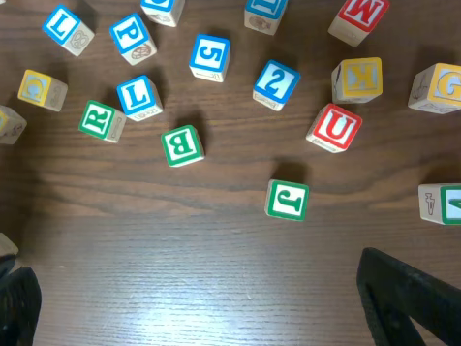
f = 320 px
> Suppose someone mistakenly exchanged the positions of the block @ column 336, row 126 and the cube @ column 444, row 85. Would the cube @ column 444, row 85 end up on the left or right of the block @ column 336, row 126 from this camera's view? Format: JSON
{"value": "left"}
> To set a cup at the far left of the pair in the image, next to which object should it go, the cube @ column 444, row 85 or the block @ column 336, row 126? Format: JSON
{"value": "the block"}
